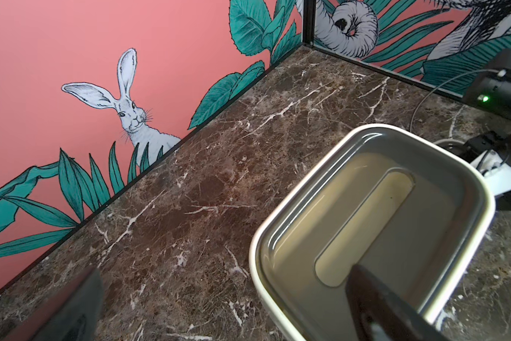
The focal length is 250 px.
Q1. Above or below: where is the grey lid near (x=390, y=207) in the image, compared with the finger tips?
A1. Above

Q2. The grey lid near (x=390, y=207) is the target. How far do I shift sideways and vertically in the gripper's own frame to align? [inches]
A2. Right by 5.5 inches / down by 2.2 inches

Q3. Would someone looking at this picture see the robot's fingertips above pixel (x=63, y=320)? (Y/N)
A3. Y

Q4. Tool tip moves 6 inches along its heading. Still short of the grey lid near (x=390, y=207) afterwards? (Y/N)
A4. N

